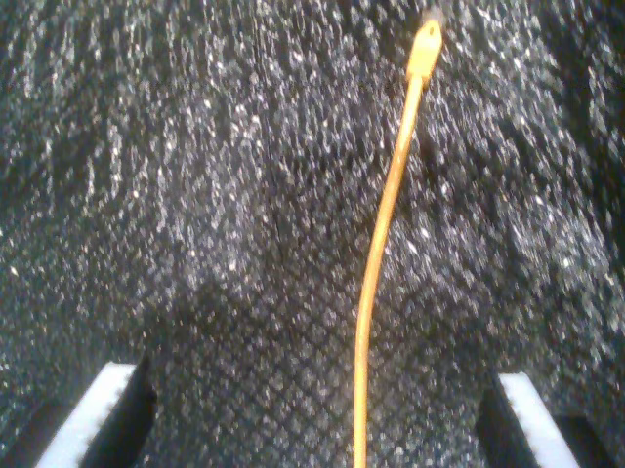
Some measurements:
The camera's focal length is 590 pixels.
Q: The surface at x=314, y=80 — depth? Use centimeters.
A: about 28.8 cm
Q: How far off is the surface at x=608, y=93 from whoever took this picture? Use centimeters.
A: about 28.6 cm
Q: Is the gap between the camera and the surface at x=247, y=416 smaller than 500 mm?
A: yes
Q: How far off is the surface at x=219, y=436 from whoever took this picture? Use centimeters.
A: about 27.0 cm
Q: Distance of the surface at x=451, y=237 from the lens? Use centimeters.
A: about 27.8 cm
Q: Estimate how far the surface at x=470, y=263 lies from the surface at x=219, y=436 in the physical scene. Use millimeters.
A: about 139 mm
